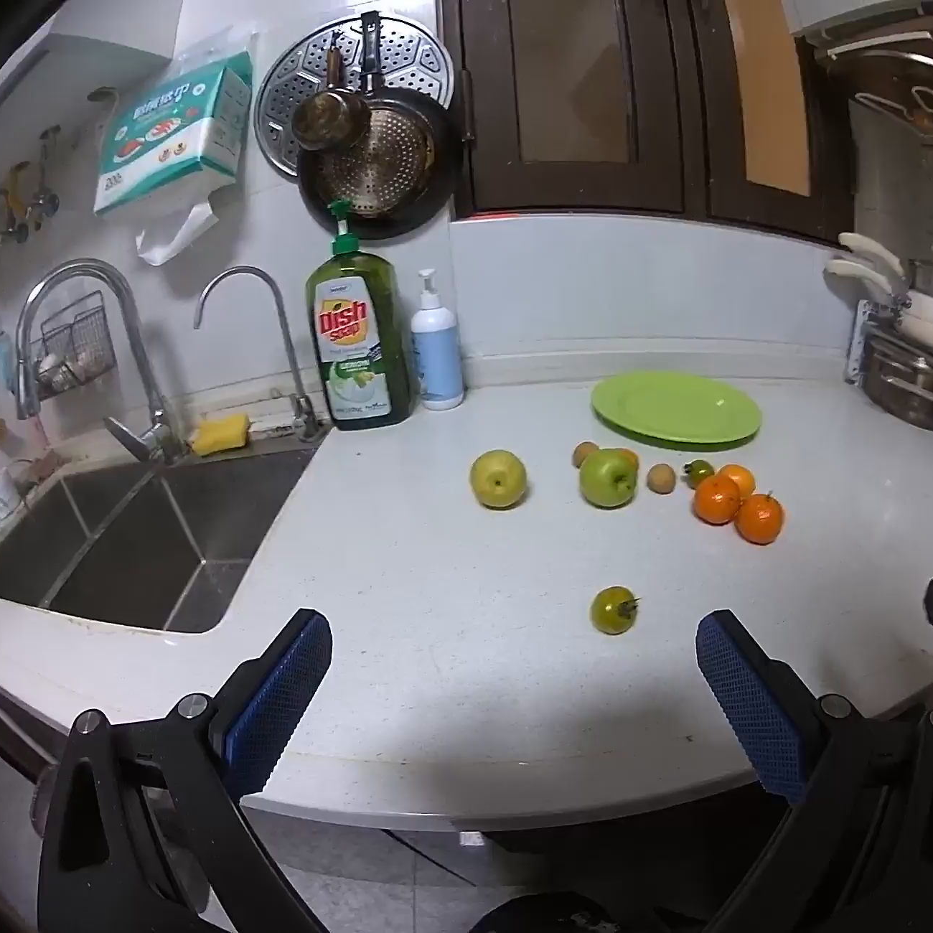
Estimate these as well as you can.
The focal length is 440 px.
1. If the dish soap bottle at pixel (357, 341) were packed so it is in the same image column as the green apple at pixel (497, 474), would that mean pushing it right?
yes
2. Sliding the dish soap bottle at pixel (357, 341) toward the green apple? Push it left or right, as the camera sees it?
right
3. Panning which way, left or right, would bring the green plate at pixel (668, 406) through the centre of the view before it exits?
right
